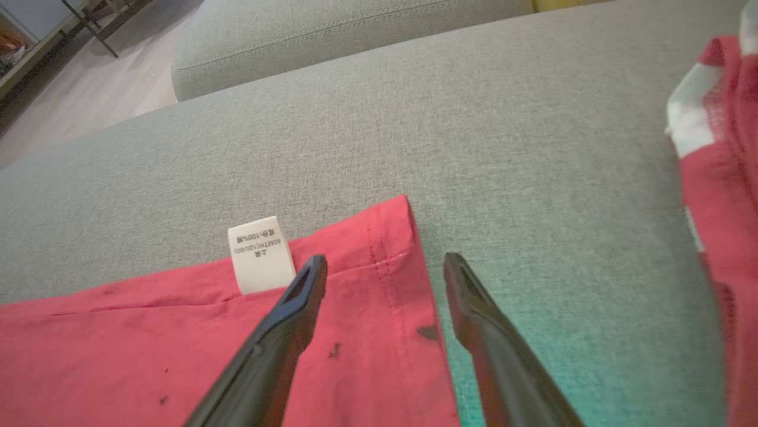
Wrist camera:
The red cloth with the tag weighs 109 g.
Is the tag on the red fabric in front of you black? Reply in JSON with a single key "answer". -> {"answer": "no"}
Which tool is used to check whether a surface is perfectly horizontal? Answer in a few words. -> A spirit level
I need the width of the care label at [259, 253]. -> About 2.9 centimetres, judging by the image.
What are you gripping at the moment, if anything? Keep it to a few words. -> Nothing; the jaws are open
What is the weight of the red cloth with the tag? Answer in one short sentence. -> The red cloth with the tag weighs 109 g.
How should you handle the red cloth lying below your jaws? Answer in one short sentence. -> Pinch it gently by an edge and lift slowly so it doesn't bunch up or snag.
